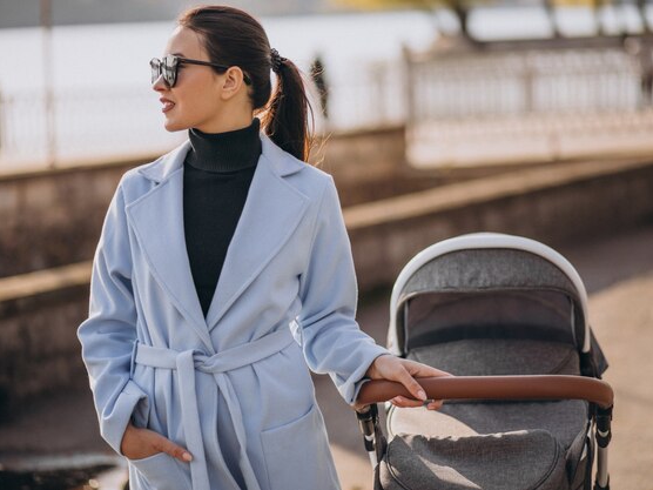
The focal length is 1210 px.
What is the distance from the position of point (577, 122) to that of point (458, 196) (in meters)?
8.82

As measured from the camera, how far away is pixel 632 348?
7.65 m

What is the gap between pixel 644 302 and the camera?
894cm

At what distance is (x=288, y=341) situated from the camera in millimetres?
2869

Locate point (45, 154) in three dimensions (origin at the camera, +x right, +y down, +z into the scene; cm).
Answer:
(-400, -128, 1718)

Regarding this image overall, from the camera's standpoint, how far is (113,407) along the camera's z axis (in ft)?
9.00

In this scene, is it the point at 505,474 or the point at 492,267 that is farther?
the point at 492,267

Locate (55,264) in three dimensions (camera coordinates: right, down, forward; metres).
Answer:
(-2.86, 0.21, 12.78)

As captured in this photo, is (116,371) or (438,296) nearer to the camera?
(116,371)

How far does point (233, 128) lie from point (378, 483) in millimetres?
940

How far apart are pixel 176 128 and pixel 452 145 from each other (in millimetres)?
16163

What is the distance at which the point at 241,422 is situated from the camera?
2.75 m

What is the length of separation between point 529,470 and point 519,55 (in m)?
18.3

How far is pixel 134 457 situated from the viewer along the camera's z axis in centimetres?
276

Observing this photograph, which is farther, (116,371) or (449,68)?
(449,68)

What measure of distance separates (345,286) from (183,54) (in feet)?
2.19

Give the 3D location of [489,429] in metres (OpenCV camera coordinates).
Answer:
(0.46, 0.52, 3.41)

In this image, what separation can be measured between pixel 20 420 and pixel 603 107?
1380cm

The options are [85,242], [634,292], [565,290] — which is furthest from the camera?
[85,242]

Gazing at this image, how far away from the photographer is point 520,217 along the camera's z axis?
11.1m

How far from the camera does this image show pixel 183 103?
281 centimetres

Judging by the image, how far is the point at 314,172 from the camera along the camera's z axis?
9.73 ft

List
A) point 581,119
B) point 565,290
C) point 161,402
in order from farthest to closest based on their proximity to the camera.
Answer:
1. point 581,119
2. point 565,290
3. point 161,402
